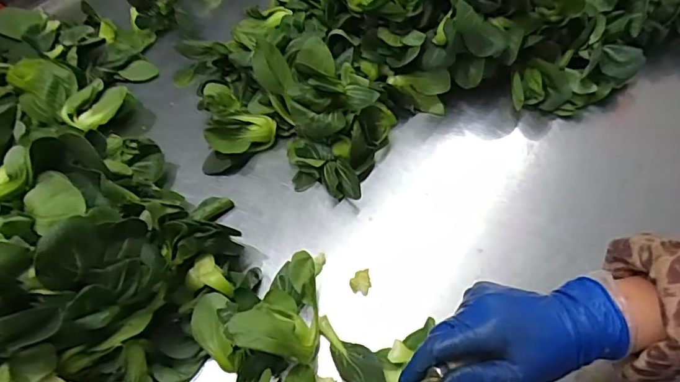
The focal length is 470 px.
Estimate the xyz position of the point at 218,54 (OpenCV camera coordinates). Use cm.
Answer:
(-17.4, -19.6, 66.8)

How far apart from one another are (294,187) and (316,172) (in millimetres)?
35

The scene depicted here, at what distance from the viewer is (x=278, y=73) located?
0.564m

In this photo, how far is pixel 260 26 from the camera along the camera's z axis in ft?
2.387

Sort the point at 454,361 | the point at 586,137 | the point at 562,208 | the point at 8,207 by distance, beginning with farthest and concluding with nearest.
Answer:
the point at 586,137
the point at 562,208
the point at 8,207
the point at 454,361

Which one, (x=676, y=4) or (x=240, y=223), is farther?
(x=676, y=4)

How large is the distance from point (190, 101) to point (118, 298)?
1.122ft

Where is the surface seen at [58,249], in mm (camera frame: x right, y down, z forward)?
(-222, 46, 366)

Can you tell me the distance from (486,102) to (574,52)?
0.131m

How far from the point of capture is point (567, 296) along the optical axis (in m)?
0.341

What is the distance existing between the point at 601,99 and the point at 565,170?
127 mm

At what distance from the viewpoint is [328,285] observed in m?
0.505

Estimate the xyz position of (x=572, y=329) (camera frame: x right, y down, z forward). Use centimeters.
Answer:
(15.9, 9.5, 31.8)

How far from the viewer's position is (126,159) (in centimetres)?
56.4

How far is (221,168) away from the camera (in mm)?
600

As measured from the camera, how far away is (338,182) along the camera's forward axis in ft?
1.849

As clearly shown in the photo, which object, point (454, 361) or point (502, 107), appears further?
point (502, 107)

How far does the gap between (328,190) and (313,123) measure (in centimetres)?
8.7

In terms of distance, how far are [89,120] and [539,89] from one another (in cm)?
60.3

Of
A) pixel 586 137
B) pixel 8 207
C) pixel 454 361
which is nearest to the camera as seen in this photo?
pixel 454 361

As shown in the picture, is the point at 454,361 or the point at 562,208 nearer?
the point at 454,361

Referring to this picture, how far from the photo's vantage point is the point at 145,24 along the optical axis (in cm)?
75.0

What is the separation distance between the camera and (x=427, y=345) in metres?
0.324
